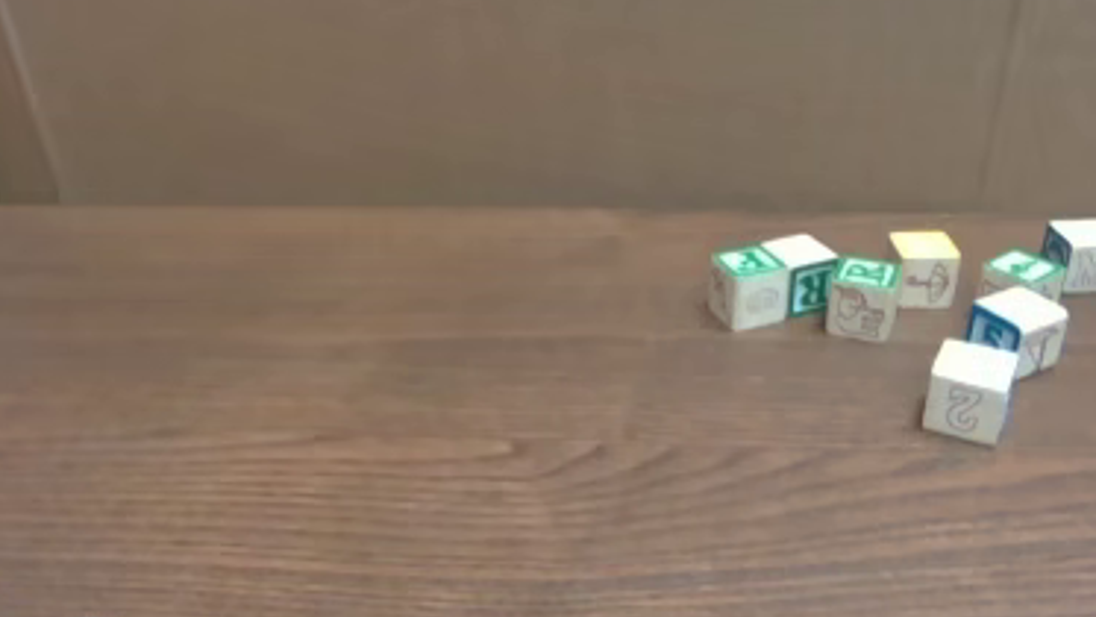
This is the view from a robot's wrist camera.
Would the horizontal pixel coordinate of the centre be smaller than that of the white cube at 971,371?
yes
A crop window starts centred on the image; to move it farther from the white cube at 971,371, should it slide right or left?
left
